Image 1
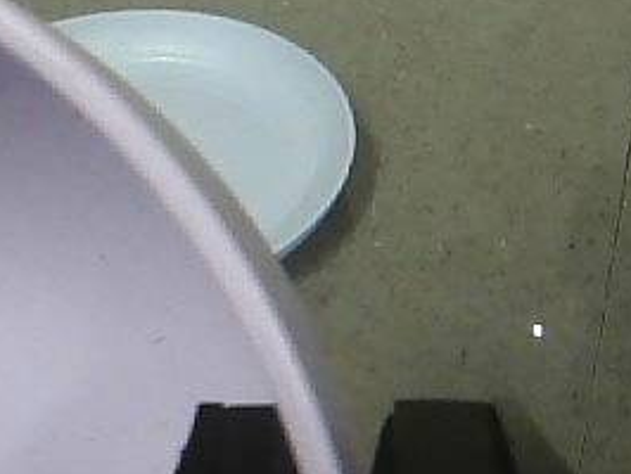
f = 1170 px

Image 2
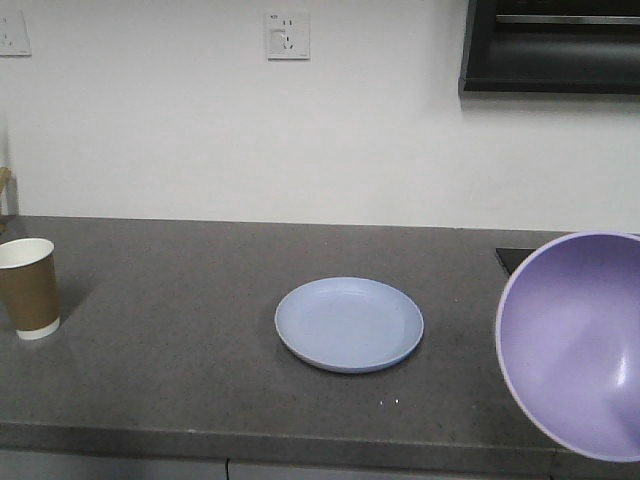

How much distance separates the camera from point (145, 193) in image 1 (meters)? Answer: The scene depth at point (145, 193) in image 1 is 0.139 meters.
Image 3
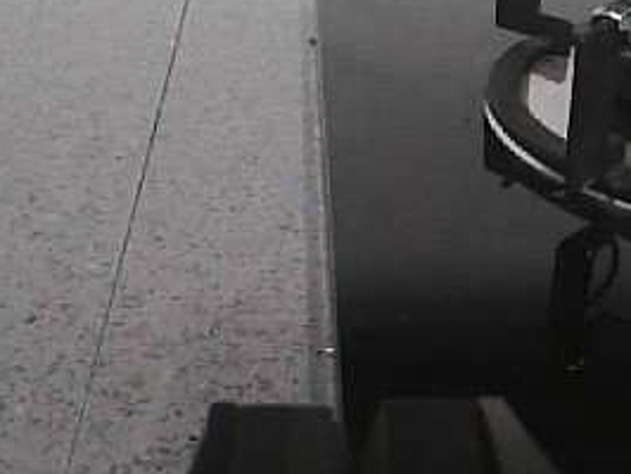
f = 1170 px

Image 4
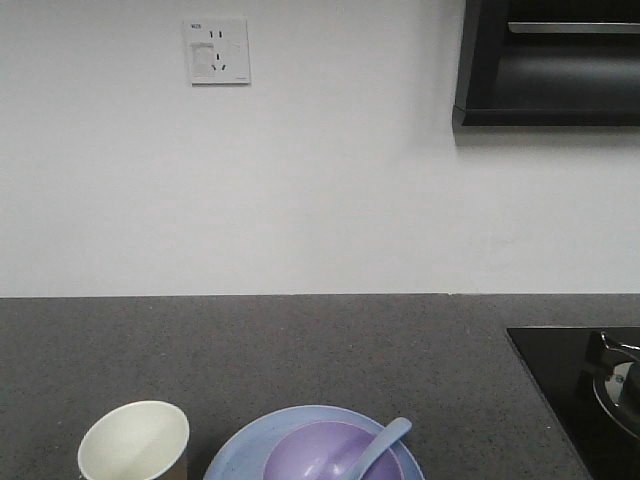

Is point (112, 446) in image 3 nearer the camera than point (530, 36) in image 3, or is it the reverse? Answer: Of point (530, 36) in image 3 and point (112, 446) in image 3, the one nearer the lens is point (112, 446) in image 3.
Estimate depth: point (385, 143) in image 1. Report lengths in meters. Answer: In camera coordinates, point (385, 143) in image 1 has a depth of 0.626 meters.
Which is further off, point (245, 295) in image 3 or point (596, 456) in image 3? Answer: Of point (245, 295) in image 3 and point (596, 456) in image 3, the one sitting further away is point (245, 295) in image 3.
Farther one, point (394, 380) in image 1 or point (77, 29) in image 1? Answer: For point (394, 380) in image 1 versus point (77, 29) in image 1, the deeper object is point (77, 29) in image 1.
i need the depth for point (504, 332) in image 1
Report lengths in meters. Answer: Looking through the camera, point (504, 332) in image 1 is about 0.523 meters away.
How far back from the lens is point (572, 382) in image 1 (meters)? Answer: The distance from the camera to point (572, 382) in image 1 comes out to 0.502 meters.
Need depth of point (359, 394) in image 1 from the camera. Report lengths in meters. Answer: Looking through the camera, point (359, 394) in image 1 is about 0.497 meters away.
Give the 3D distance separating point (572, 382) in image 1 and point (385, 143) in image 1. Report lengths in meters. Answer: The distance of point (572, 382) in image 1 from point (385, 143) in image 1 is about 0.182 meters.
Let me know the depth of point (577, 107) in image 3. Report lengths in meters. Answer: Point (577, 107) in image 3 is at a depth of 0.354 meters.
